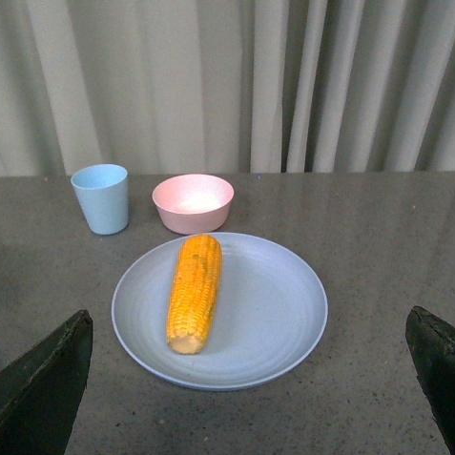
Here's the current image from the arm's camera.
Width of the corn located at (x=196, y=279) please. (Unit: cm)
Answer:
4.6
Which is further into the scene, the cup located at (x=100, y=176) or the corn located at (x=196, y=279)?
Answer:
cup
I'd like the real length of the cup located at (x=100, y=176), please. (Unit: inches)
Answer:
4.2
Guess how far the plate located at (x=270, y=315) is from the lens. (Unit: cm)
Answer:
40.8
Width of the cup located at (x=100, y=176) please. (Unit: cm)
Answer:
6.5
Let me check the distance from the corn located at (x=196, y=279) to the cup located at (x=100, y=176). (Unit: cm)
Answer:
26.4
